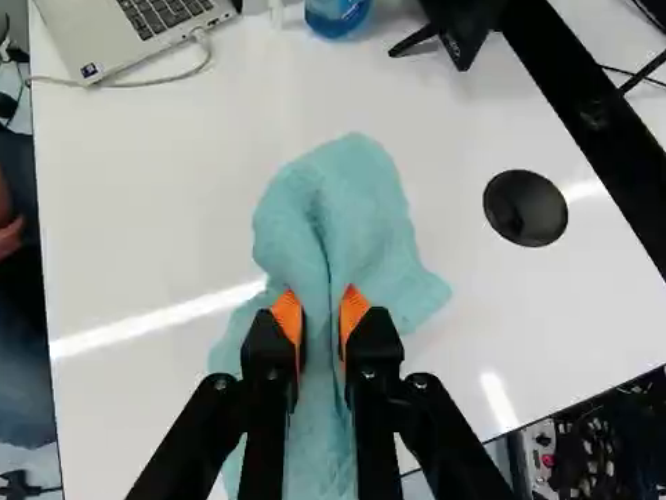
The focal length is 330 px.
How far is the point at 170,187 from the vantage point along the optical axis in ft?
1.164

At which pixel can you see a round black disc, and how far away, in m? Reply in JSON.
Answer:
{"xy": [524, 207], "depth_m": 0.360}

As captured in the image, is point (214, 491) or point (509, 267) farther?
point (509, 267)

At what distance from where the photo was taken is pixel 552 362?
318 mm

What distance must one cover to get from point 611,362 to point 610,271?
91 millimetres

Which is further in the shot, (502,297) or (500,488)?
(502,297)

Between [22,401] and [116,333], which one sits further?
[22,401]

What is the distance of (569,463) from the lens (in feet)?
2.782

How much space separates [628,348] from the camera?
1.068 feet

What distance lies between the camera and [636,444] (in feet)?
2.740

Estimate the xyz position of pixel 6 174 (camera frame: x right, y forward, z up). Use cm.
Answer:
(-54.0, 50.8, 12.5)

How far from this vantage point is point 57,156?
1.181 feet

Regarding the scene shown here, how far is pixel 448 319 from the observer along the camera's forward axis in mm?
325

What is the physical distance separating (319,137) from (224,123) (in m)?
0.115

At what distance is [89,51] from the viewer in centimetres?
38.8

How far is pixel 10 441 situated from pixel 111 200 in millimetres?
431

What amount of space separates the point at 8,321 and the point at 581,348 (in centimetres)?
78.1

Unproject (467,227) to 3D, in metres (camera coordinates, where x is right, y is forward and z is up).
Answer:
(0.142, 0.354, 0.025)

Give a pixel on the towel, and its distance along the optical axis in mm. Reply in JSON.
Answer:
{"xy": [339, 207], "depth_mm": 162}
